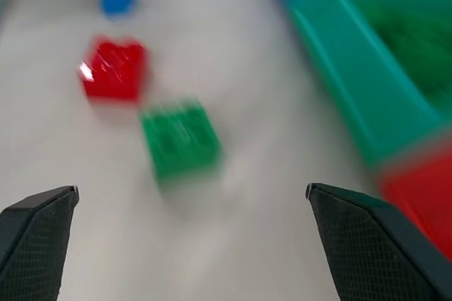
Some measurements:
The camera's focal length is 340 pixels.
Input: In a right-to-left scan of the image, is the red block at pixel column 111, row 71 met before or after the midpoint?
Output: After.
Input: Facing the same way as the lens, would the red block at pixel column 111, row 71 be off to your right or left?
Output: Left.
